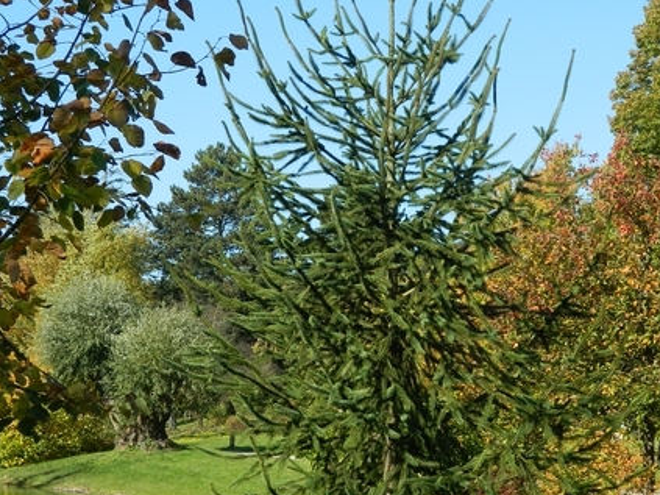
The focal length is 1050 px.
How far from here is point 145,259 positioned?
71.0 metres

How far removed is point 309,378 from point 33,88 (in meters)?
5.34

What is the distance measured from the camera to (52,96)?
401cm

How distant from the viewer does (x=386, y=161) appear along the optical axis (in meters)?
9.37

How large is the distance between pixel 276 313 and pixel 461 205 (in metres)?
1.81

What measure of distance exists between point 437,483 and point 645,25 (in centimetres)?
2365

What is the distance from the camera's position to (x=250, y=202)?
9789 millimetres

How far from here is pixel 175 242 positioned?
7007 centimetres

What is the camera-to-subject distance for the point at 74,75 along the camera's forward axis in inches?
159

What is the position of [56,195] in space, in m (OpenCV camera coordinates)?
(-0.87, -0.16, 3.44)

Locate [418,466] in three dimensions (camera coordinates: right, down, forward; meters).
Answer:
(0.74, 1.81, 8.68)

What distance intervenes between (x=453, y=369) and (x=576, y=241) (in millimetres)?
8481

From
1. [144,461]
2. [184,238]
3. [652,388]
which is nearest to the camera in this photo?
[652,388]

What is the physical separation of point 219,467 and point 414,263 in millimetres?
28635

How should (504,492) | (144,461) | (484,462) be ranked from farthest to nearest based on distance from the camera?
(144,461) → (504,492) → (484,462)

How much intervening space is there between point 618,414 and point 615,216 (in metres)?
8.75

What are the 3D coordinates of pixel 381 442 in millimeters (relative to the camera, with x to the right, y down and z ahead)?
(444, 1681, 9033)

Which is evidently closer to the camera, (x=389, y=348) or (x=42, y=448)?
(x=389, y=348)

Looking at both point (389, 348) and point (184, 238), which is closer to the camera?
point (389, 348)

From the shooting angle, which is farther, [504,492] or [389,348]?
[504,492]

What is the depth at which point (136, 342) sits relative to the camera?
4179 centimetres

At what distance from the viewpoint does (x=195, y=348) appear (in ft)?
30.1

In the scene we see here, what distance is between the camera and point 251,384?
8804 millimetres
